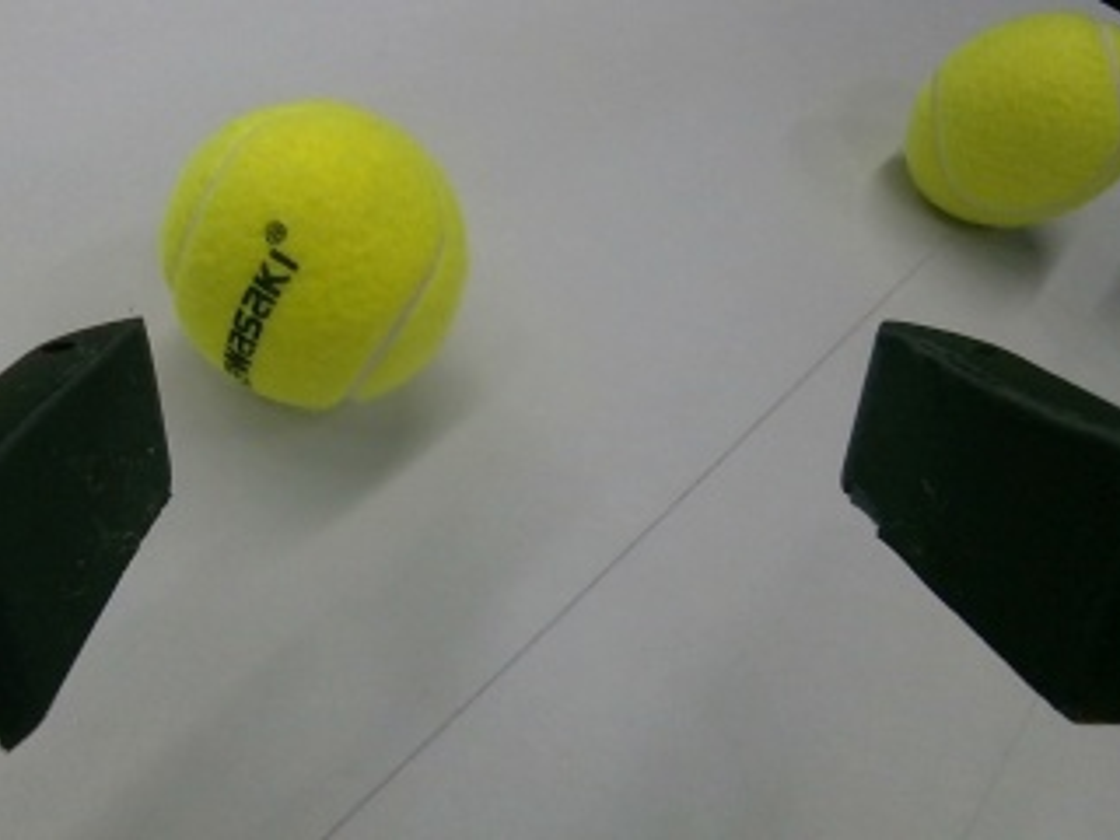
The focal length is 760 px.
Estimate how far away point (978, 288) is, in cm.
26.1
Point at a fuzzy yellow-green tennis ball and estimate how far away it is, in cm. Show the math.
Location: (313, 246)
Edges: (313, 103), (313, 407)
Apparent size = 407 - 103 = 304 px
True size: about 6.1 cm
Depth = focal length * true size / apparent size = 760 * 6.1 / 304 = 15.2 cm
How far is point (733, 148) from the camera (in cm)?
27.6
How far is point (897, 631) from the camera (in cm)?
18.7
